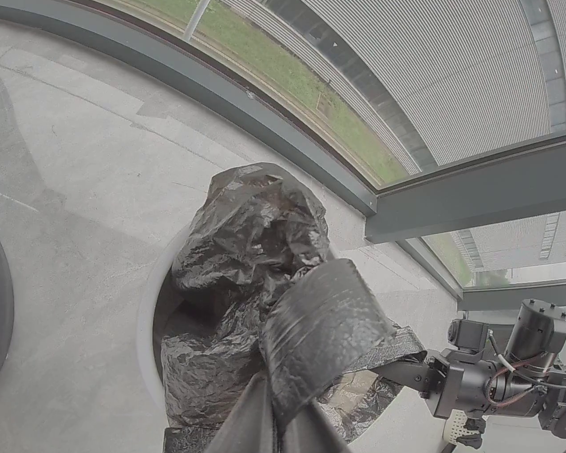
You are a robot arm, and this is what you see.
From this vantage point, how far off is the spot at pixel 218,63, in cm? 43.4
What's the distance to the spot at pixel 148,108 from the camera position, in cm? 37.4
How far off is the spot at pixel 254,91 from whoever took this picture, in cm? 48.4
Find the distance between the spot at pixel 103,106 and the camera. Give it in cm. 32.0
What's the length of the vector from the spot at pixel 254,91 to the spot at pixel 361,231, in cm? 50.5
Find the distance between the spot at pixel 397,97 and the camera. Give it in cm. 47.0
